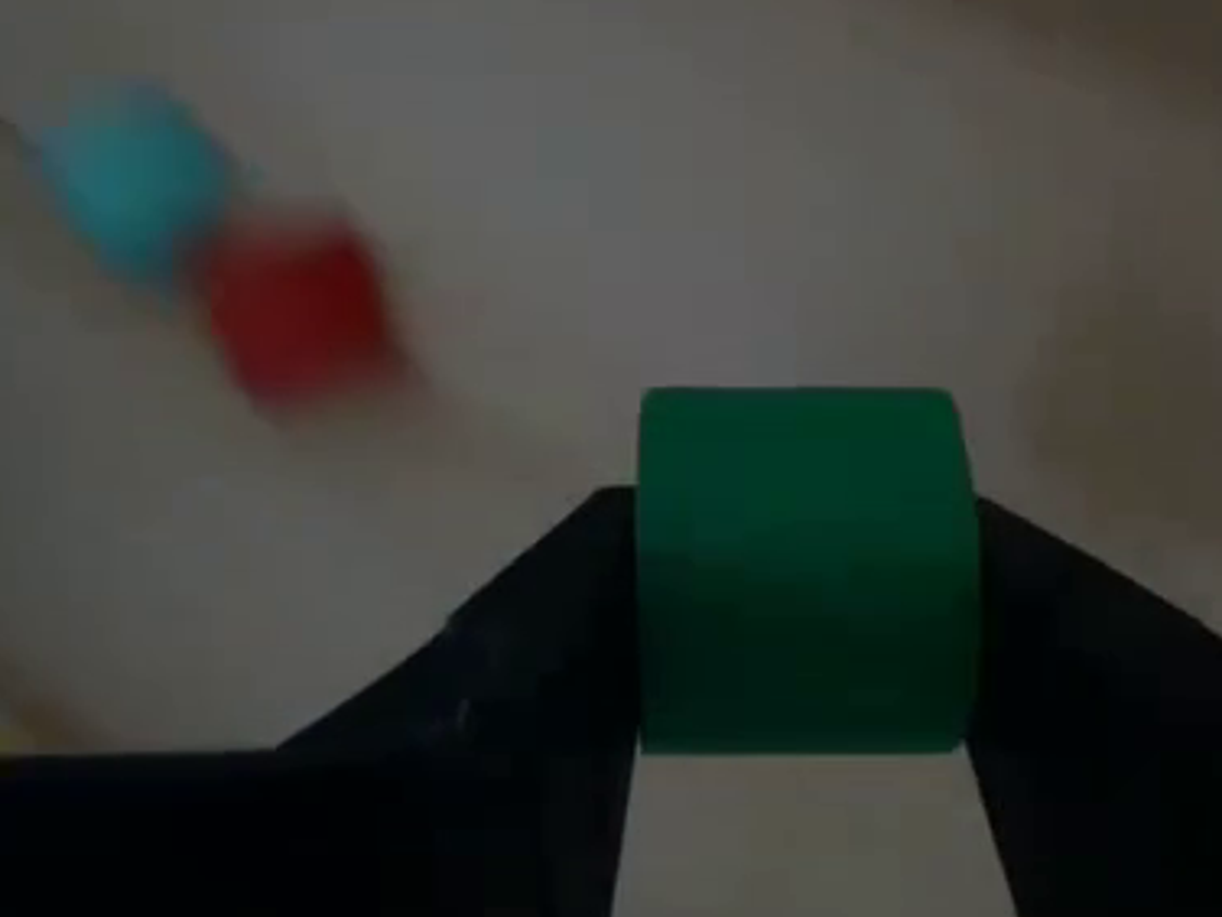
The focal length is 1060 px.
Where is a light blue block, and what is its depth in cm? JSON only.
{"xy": [131, 157], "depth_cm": 22.3}
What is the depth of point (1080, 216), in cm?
18.5
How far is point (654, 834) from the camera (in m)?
0.217
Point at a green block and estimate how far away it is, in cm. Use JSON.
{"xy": [804, 495], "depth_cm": 8.9}
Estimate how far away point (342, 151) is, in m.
0.227
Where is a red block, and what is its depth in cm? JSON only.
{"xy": [290, 284], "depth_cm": 21.3}
